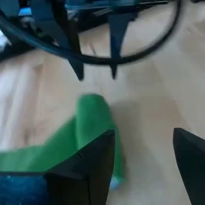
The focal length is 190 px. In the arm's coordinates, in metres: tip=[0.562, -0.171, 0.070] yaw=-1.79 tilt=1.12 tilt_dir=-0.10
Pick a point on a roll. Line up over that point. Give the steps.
Roll: at (94, 117)
Where the gripper would land: (161, 182)
Gap right in the image ≈ -0.058 m
Gap up in the image ≈ 0.062 m
Image right, in the arm's axes = (cos(yaw), sin(yaw)) = (cos(-1.79), sin(-1.79)) = (-0.217, -0.976)
Image up, in the arm's axes = (-sin(yaw), cos(yaw)) = (0.976, -0.217)
Move = gap right × image right + gap up × image up = -0.058 × (-0.217, -0.976) + 0.062 × (0.976, -0.217) = (0.073, 0.043) m
Target = tip + move = (0.562, -0.171) + (0.073, 0.043) = (0.635, -0.128) m
Length of the move = √(0.073² + 0.043²) = 0.085 m
Lined up before the move (within 0.02 m)? 0.085 ≥ 0.02, so no
